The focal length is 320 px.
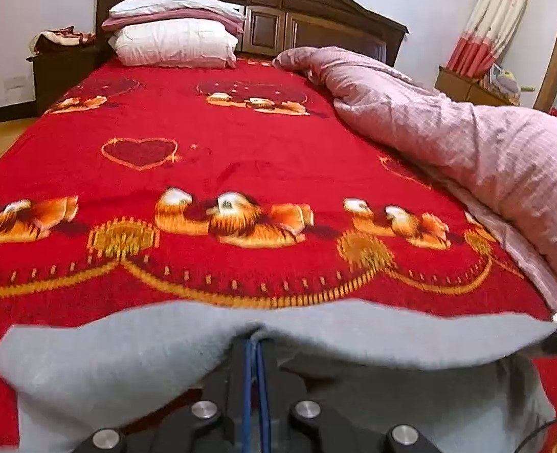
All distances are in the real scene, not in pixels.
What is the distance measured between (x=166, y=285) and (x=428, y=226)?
434 mm

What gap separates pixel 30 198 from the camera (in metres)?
0.344

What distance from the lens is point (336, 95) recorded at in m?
1.042

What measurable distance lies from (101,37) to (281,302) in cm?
194.6

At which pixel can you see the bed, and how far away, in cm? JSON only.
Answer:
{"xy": [210, 163], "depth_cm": 51.1}

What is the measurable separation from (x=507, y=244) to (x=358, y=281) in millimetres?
433

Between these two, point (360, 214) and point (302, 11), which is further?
point (302, 11)

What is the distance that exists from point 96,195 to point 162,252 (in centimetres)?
14.4

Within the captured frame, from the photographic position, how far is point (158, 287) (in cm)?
28.5

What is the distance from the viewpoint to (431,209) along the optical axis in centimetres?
56.1

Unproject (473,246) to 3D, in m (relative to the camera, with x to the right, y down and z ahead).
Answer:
(0.363, 0.026, 0.498)

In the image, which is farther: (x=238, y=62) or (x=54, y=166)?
(x=238, y=62)

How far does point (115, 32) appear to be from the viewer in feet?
3.652

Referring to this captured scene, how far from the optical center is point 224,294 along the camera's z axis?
0.969 ft

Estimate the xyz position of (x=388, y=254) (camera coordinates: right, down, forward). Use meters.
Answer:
(0.152, 0.035, 0.410)

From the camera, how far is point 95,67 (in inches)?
52.94

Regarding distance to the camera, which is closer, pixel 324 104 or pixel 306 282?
pixel 306 282

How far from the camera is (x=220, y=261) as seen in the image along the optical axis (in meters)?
0.332
